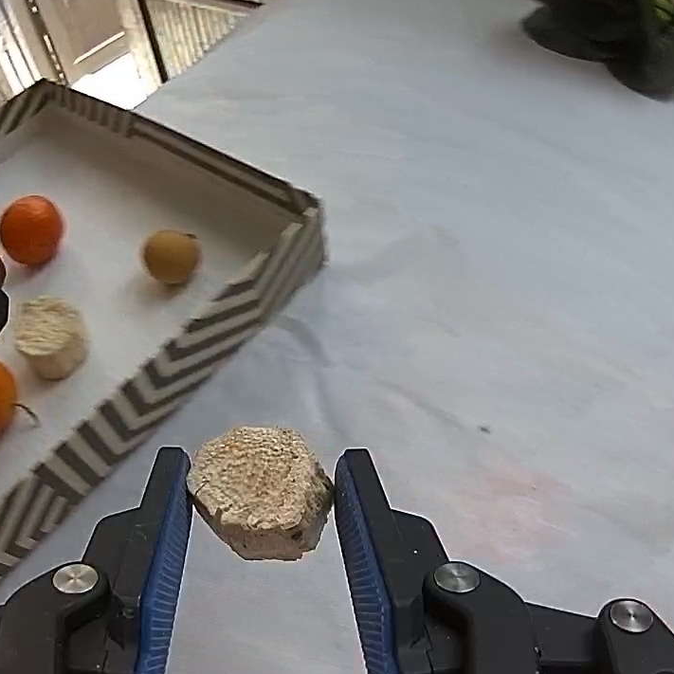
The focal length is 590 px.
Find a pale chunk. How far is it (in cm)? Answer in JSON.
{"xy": [263, 491], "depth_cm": 11.1}
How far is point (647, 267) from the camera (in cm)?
22.2
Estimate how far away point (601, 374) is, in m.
0.199
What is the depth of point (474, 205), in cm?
26.0
